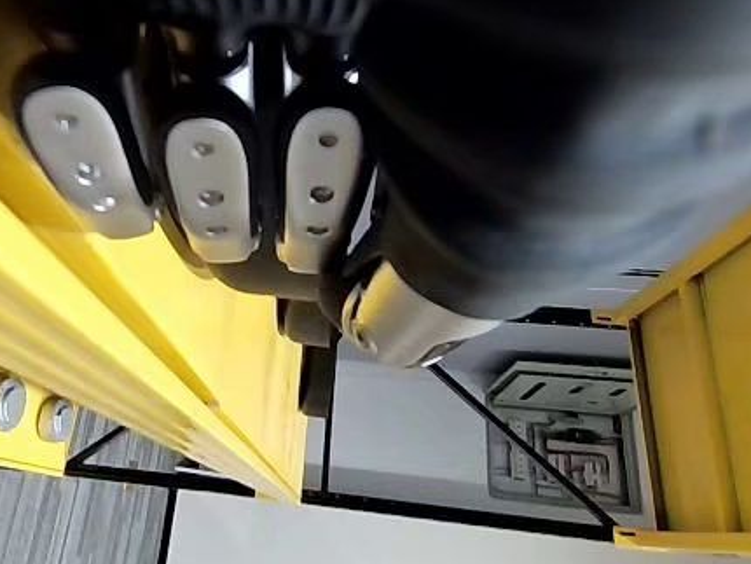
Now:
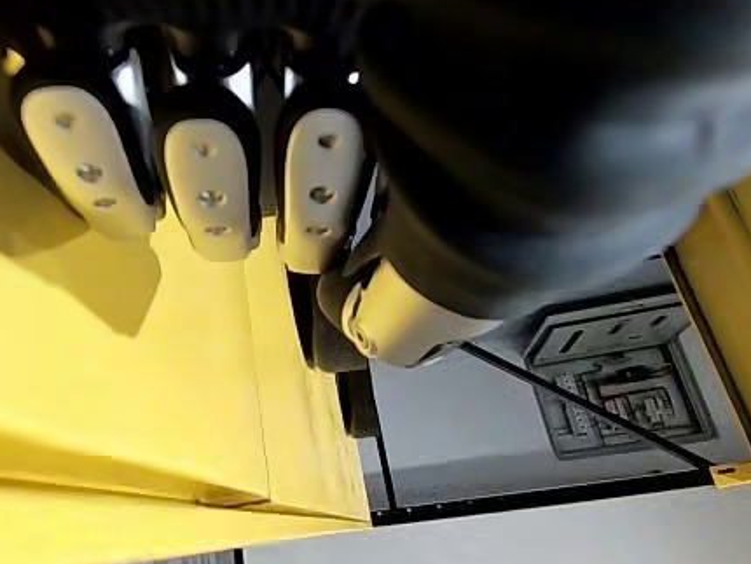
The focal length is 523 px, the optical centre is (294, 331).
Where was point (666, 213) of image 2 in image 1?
on the gripper
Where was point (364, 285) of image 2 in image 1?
on the gripper
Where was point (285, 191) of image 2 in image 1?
on the gripper
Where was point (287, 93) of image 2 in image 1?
on the gripper
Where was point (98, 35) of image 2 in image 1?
on the gripper
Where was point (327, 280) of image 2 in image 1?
on the gripper
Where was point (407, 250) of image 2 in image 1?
on the gripper
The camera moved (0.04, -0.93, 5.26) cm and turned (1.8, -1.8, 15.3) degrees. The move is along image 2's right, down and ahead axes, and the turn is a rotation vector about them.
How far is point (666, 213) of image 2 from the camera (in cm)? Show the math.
Match in image 1: it moves with the camera, so can't triangulate
Estimated depth ≈ 6.7 cm
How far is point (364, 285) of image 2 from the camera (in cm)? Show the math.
Match in image 1: it moves with the camera, so can't triangulate
Estimated depth ≈ 9.6 cm
